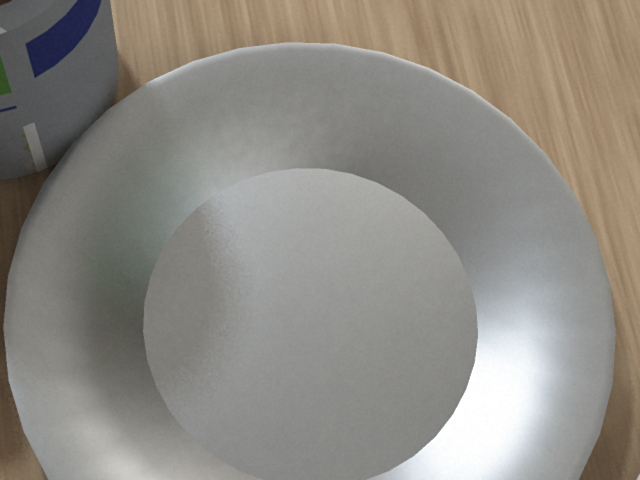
The distance from the camera to point (4, 298) comes out to 0.372 meters.
From the viewpoint of this photo, the plate at (308, 284) is 0.378 meters away.
The depth of point (245, 196) is 0.388 meters.
The camera is separated from point (134, 463) by 0.345 meters.
The nearer to the camera, of point (369, 464) and point (233, 0), is point (369, 464).
